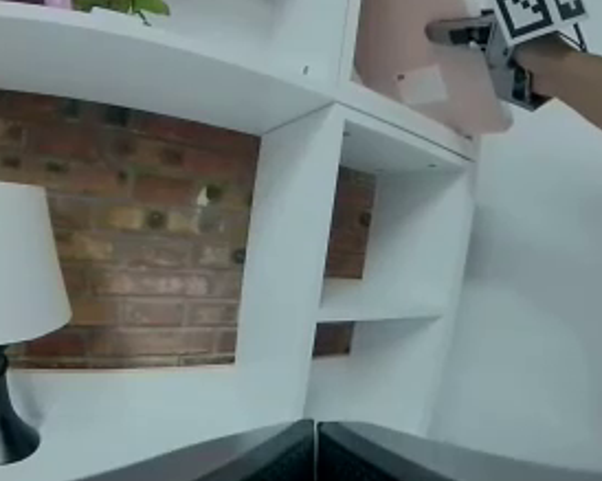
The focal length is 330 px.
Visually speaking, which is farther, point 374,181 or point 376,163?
point 374,181

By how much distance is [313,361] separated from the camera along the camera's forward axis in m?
0.665

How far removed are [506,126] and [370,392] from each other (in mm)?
550

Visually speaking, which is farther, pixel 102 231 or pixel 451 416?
pixel 451 416

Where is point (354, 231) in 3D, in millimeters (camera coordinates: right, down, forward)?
(124, -21, 758)

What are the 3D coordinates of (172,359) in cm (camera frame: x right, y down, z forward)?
(-25.5, 23.2, 60.5)

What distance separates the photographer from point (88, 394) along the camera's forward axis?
45.2 cm

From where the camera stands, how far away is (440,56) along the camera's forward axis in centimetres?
42.5

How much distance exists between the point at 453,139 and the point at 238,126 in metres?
0.343

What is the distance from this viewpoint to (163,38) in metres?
0.273

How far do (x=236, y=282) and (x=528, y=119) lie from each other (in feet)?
2.284

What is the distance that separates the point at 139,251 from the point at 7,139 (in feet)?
0.972

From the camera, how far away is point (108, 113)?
1.677ft

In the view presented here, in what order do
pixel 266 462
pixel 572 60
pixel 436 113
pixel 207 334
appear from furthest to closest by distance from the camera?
pixel 207 334 → pixel 436 113 → pixel 572 60 → pixel 266 462

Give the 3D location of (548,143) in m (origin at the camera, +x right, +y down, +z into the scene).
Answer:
(0.488, -0.200, 0.558)

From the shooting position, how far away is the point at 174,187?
583 mm

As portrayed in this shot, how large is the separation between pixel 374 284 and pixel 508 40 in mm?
490

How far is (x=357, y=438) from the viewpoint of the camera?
3.53 inches

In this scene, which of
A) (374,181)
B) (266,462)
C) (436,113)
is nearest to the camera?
(266,462)

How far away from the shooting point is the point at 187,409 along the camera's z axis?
52.7 centimetres

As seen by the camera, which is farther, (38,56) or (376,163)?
(376,163)

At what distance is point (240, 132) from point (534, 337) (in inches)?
27.46

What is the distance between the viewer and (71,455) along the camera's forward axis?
35.5cm
